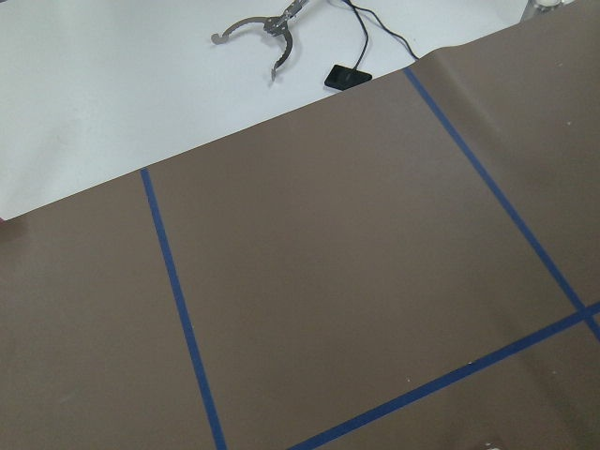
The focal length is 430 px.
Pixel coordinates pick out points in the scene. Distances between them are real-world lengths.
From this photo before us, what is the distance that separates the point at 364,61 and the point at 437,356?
0.535m

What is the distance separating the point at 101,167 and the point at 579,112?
703 millimetres

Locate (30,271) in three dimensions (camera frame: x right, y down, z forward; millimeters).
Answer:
(-339, 56, 546)

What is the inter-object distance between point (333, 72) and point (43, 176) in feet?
1.669

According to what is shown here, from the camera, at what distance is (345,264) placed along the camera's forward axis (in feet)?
1.679

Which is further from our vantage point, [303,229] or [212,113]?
[212,113]

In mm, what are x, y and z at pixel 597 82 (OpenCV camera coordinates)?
(408, -199, 593)

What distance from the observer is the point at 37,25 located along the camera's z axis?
2.885 ft

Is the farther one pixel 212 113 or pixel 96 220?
pixel 212 113

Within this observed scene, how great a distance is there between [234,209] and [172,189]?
9.2 centimetres

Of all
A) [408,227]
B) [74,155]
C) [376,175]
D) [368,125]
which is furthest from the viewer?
[74,155]

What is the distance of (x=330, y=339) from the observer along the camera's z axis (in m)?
0.475

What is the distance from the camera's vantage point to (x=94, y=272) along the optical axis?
537mm

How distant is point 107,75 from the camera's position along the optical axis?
0.796 metres

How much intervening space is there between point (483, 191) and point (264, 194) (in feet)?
0.896

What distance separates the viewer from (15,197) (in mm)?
682

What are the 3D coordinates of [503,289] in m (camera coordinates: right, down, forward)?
(0.226, 0.069, 0.482)

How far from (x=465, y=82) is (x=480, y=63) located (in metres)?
0.044

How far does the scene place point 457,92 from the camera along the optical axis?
1.990 ft

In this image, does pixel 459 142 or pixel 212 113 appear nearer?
pixel 459 142

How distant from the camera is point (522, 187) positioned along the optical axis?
1.755ft

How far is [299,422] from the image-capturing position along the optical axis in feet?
1.448

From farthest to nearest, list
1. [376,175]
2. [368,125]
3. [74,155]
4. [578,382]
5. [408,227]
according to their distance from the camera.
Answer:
[74,155] → [368,125] → [376,175] → [408,227] → [578,382]
